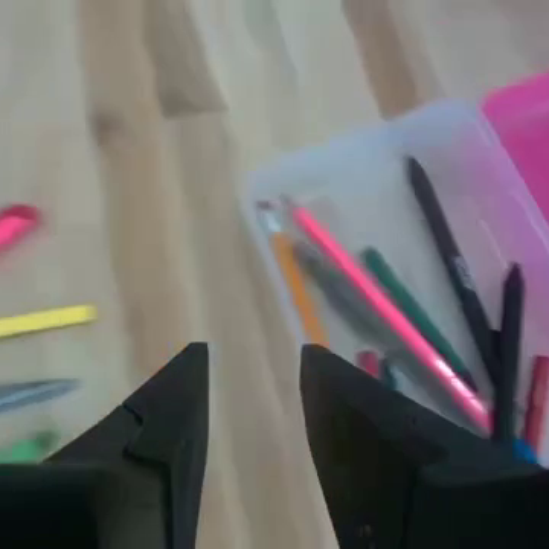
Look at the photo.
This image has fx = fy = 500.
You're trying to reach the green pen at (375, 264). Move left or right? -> right
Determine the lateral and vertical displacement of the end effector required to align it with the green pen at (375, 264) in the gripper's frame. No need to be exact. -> right 8 centimetres / down 3 centimetres
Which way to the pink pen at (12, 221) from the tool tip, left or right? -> left
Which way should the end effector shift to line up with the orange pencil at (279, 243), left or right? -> right
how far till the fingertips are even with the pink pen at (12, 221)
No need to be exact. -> 18 centimetres
